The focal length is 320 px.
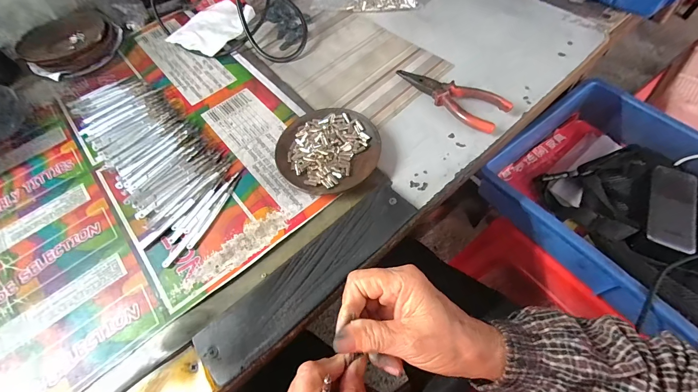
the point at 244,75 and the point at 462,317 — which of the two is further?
the point at 244,75

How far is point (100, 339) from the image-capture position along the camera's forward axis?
11.01 inches

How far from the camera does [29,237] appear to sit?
33.3 cm

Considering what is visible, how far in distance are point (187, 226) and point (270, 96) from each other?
199mm

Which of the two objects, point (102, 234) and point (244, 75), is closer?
point (102, 234)

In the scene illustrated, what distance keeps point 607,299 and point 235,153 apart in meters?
0.515

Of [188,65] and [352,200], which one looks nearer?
[352,200]

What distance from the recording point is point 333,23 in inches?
19.82

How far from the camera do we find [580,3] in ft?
1.647

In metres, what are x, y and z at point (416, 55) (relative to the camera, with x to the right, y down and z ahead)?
(0.095, -0.198, 0.450)

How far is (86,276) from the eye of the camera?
31.0 cm

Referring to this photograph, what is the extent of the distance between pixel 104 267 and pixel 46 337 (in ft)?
0.229

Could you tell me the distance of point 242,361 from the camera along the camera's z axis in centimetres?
25.8

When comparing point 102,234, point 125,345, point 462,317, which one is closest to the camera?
point 462,317

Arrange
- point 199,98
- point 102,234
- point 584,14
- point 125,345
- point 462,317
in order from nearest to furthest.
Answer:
point 462,317
point 125,345
point 102,234
point 199,98
point 584,14

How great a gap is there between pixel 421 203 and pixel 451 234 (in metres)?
0.733

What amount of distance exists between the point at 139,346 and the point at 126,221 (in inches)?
5.35

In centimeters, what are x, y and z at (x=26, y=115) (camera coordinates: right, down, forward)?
(-42.8, -10.7, 42.3)

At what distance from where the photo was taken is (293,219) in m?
0.329

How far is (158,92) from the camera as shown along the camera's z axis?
430 millimetres

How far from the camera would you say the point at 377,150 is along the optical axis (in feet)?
1.148

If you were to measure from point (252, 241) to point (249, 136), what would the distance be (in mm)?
142

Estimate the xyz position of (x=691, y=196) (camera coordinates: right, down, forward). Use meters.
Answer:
(0.476, 0.000, 0.443)
